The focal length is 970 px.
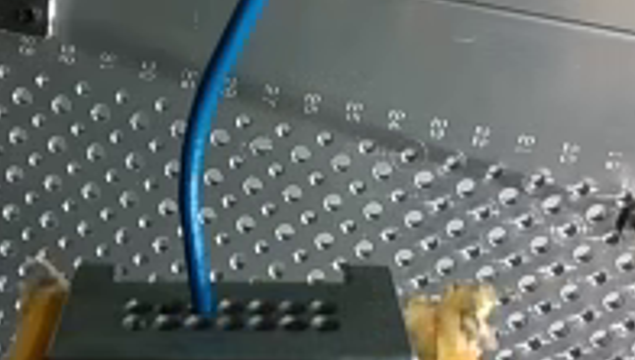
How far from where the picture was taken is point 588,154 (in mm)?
487

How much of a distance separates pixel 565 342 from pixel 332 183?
14.6cm

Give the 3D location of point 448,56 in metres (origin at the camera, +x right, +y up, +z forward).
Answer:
(0.062, 0.058, 0.481)

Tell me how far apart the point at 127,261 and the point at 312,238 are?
103 mm

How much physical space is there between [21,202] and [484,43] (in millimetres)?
254

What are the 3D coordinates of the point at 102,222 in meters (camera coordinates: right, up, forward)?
(-0.116, -0.022, 0.519)

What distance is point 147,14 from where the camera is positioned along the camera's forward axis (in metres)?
0.490

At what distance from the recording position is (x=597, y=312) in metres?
0.506

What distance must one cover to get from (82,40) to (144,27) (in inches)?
1.30

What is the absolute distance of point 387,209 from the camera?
0.502m

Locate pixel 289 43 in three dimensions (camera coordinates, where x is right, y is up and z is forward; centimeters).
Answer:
(-1.4, 6.6, 48.6)

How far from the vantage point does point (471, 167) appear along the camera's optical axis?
49.4 cm

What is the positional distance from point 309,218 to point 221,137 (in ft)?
0.203

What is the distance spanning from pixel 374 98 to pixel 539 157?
0.085 meters

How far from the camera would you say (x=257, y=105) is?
49.5cm

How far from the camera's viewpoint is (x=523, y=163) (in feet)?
1.609

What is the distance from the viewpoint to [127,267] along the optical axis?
525mm

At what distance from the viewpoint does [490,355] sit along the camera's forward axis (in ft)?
1.700
